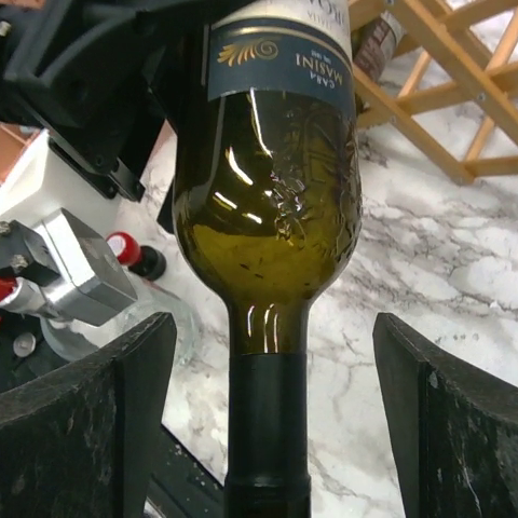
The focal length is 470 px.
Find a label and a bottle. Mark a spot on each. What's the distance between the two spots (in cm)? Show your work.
Label: pixel (278, 48), depth ~ 16.8 cm
Bottle: pixel (266, 191), depth ~ 15.6 cm
Difference in the image plane ~ 5.4 cm
Depth difference = 16.8 - 15.6 = 1.2 cm
Total distance = sqrt(difference in the image plane**2 + depth difference**2) = sqrt(5.4**2 + 1.2**2) = 5.5 cm
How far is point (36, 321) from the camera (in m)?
0.567
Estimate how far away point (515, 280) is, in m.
0.466
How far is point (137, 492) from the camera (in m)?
0.111
